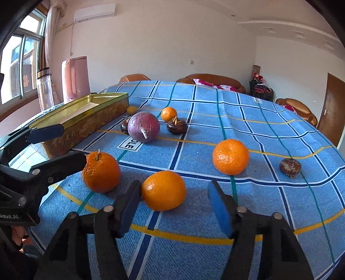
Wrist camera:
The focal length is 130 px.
Please work out how wide the purple radish at (144,127) is. Measure in centimeters.
5
How far into the scene is the purple radish at (144,127), counting from the camera? Measure in centimeters.
19
